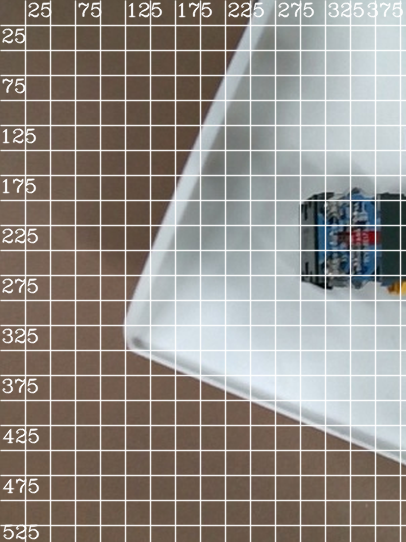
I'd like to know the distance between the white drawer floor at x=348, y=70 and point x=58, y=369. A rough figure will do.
21 centimeters.
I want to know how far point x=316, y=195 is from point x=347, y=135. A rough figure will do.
4 centimeters.
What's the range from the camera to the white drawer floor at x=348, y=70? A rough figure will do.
23 centimeters.
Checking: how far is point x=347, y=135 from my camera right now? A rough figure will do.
23 centimeters.
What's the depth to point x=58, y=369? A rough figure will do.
29 centimeters.
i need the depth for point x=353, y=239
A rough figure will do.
20 centimeters.
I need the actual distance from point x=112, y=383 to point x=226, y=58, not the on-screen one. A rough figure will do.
19 centimeters.
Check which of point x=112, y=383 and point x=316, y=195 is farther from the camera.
Point x=112, y=383.
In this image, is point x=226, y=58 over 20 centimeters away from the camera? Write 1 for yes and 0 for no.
1
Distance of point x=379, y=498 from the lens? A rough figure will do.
30 centimeters.
